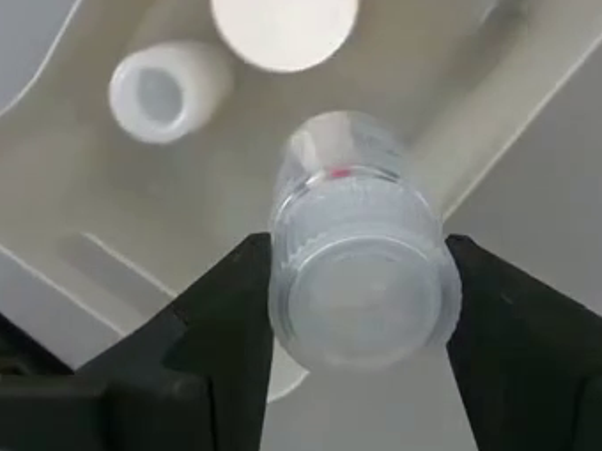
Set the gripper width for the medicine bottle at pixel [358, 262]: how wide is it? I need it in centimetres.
3.1 cm

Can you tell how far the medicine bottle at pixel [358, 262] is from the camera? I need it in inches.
3.8 in

